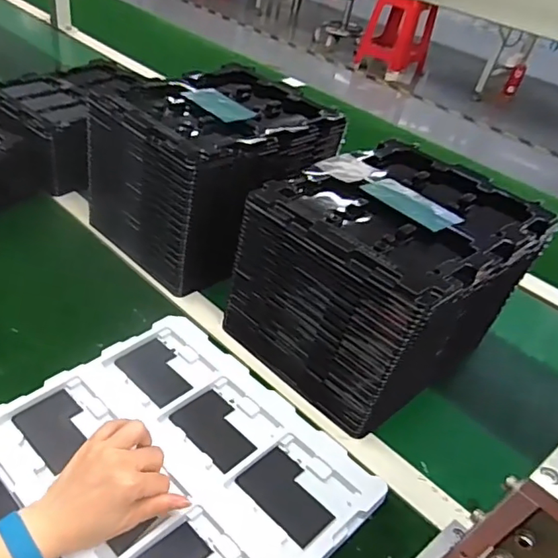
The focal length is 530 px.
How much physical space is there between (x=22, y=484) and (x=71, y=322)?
9.25 inches

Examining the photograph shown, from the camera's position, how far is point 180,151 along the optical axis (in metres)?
0.591

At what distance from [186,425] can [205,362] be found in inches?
3.56

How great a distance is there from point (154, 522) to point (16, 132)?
631mm

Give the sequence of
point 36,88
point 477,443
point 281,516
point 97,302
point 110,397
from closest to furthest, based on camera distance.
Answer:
point 281,516, point 110,397, point 477,443, point 97,302, point 36,88

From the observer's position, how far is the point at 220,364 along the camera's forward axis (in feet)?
1.952

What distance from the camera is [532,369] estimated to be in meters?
0.717

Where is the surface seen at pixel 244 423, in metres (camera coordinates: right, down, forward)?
(-0.039, 0.156, 0.543)

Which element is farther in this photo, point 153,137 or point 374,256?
point 153,137

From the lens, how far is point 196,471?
0.480 m

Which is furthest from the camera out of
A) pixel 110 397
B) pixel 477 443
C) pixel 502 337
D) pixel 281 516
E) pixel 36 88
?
pixel 36 88

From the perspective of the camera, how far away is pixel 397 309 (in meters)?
0.486

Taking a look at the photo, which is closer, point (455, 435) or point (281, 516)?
point (281, 516)

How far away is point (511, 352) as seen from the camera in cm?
74.3

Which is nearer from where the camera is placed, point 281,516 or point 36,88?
point 281,516

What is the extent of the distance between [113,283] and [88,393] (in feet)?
0.655

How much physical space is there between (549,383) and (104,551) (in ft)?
1.824

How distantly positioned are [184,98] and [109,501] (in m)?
0.526

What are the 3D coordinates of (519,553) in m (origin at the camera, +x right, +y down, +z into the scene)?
(0.127, 0.150, 0.291)

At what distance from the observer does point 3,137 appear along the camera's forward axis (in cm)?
77.1

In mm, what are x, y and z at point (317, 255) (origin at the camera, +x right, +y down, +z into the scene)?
(31, -17, 523)

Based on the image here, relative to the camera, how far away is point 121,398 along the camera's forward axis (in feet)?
1.737

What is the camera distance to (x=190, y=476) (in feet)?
1.550
